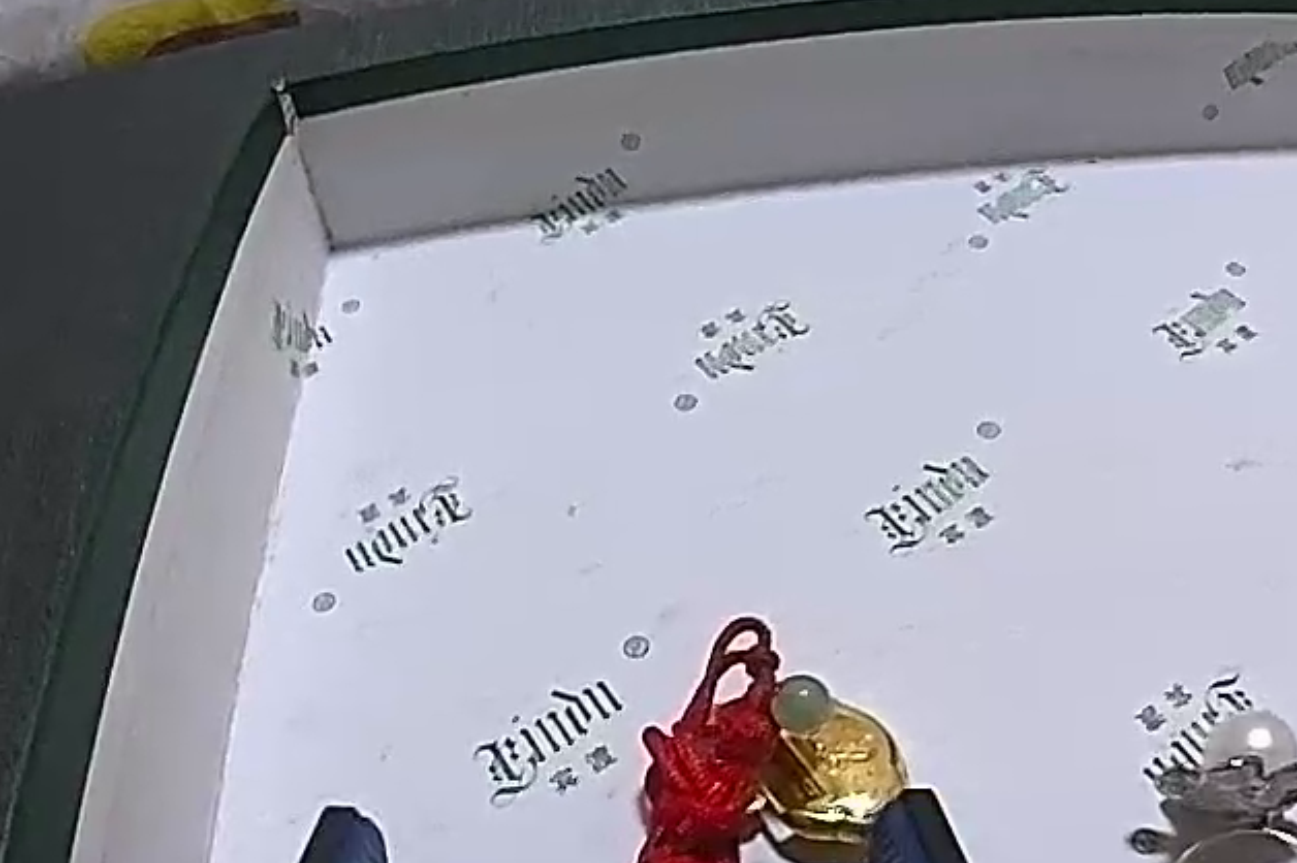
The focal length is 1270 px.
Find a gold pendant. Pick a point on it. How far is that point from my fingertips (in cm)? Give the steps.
Where the fingertips would meet: at (629, 851), depth: about 13.1 cm
Gold pendant: at (837, 775), depth: about 13.6 cm
Ahead = object depth - fingertip depth = 13.6 - 13.1 = 0.5 cm
Right of the fingertips: about 2.3 cm
Down from the fingertips: about -0.7 cm
Straight-line distance = sqrt(ahead^2 + right^2 + down^2) = sqrt(0.5^2 + 2.3^2 + (-0.7)^2) = 2.5 cm
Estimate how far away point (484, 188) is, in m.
0.219
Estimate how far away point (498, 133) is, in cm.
21.2
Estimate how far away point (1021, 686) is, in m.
0.147
